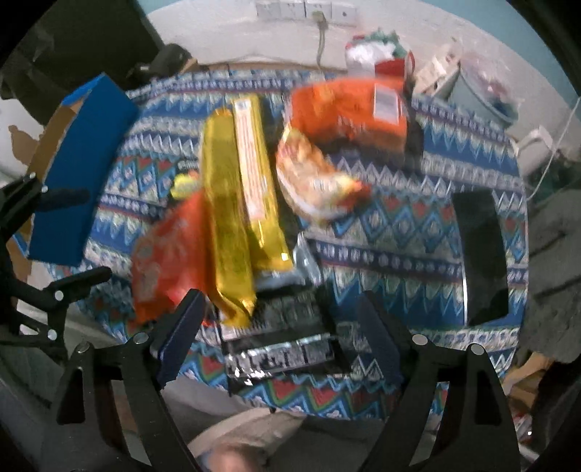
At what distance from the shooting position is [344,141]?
0.736ft

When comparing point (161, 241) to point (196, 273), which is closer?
point (196, 273)

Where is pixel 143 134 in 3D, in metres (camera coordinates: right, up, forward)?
(-0.205, 0.148, 0.260)

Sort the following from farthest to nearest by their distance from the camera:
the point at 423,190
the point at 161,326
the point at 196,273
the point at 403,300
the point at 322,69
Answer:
the point at 322,69 → the point at 423,190 → the point at 403,300 → the point at 196,273 → the point at 161,326

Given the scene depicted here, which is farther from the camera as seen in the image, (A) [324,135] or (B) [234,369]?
(A) [324,135]

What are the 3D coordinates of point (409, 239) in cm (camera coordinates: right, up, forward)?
(13.4, -0.5, 20.8)

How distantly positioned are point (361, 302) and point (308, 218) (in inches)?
4.24

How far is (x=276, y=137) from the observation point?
8.30 inches

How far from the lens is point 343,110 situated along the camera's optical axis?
0.163 meters

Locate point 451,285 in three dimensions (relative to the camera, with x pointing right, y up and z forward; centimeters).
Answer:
(18.2, -5.4, 18.5)

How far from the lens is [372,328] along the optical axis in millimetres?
86

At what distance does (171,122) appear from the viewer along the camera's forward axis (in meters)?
0.266

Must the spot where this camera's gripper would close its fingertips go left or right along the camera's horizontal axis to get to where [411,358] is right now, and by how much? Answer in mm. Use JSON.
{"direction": "right", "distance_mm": 45}

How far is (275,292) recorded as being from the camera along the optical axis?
0.619 ft

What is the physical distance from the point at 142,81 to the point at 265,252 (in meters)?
1.007

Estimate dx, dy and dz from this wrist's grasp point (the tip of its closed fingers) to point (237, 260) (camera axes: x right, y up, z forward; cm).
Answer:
(-3.4, 1.7, 3.5)

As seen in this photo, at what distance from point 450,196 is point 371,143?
0.407 feet

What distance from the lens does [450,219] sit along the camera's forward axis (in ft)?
0.653

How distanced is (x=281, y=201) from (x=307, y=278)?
3.12 inches

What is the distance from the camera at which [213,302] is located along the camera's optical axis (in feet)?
0.494

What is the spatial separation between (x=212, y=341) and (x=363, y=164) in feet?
0.806

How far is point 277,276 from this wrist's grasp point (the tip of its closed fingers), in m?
0.063

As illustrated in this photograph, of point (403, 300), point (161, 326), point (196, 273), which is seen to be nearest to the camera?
point (161, 326)

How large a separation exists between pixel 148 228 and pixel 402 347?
0.900 ft

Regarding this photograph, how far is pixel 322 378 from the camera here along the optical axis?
16.9 centimetres

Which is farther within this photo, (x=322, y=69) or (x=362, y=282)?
(x=322, y=69)

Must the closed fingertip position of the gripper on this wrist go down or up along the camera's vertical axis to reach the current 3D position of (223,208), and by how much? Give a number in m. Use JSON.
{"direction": "up", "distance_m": 0.058}
